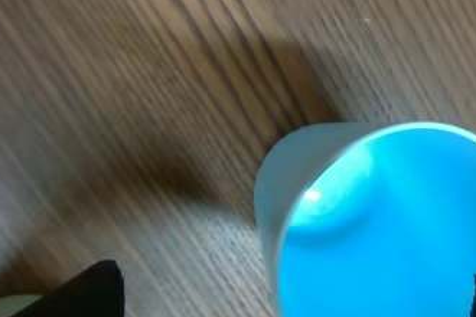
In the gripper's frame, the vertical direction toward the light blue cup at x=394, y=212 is down.
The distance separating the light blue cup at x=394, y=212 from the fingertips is 10.1 centimeters.
